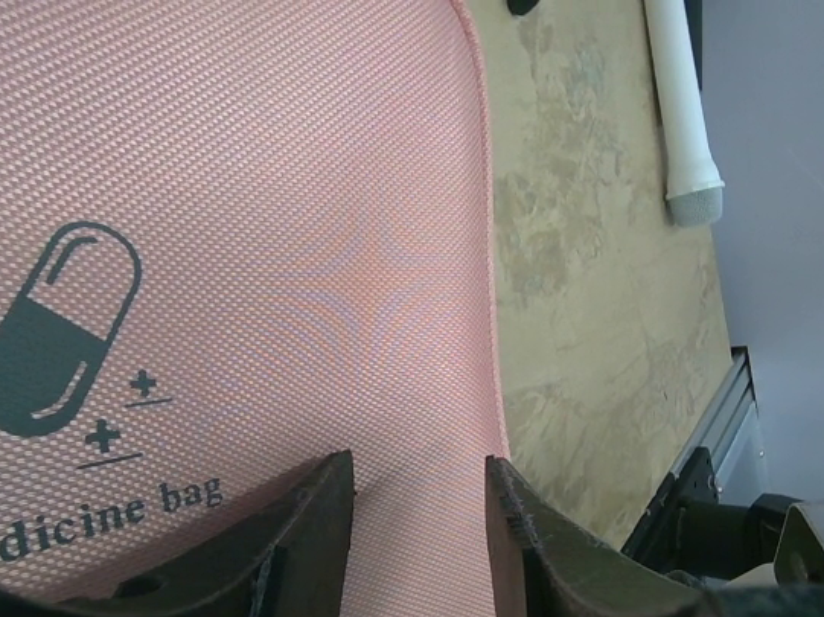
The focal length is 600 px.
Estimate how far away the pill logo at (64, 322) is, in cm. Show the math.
True size ≈ 3.7 cm
Edge pixels: (2, 430), (117, 233)
Apparent size = √((117 − 2)² + (430 − 233)²) = 228 px
Depth = focal length × true size / apparent size = 600 × 3.7 / 228 = 9.7 cm
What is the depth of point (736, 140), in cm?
61.3
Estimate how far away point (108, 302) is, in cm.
10.1
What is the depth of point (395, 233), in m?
0.152
